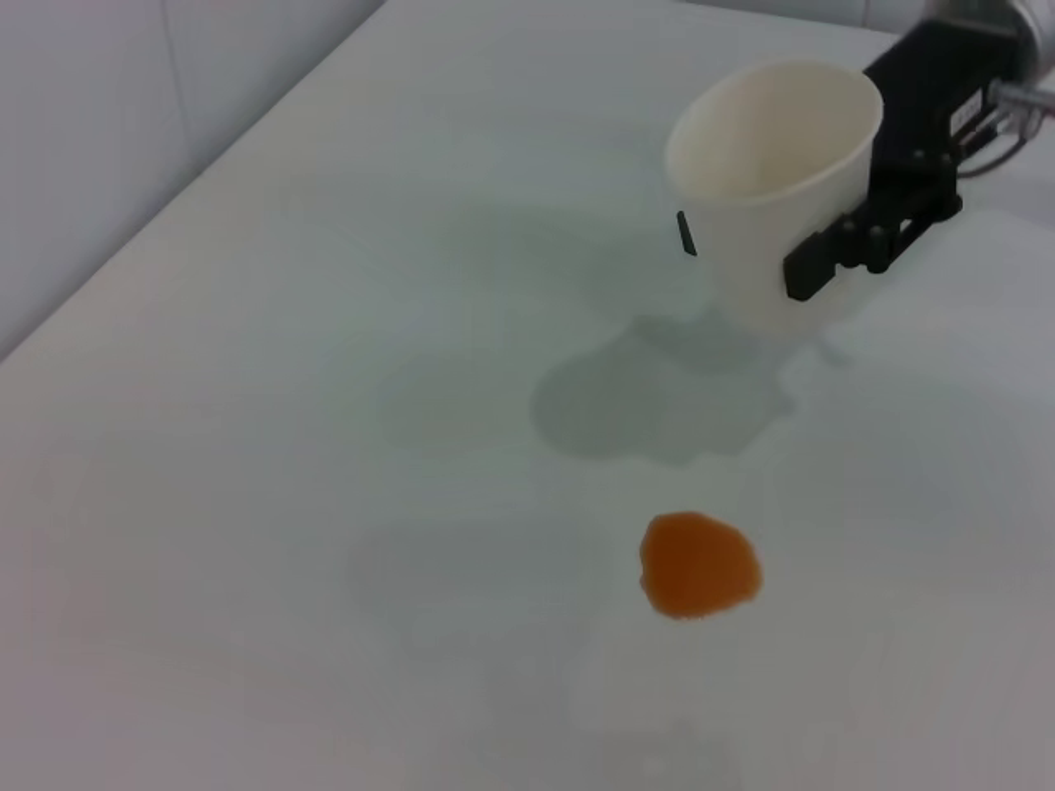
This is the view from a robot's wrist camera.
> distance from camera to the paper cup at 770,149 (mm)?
Roughly 381 millimeters.
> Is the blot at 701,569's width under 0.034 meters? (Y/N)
N.
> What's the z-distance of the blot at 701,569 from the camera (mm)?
About 402 millimeters.
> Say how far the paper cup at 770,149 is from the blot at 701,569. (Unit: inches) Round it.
Best guess: 7 inches.
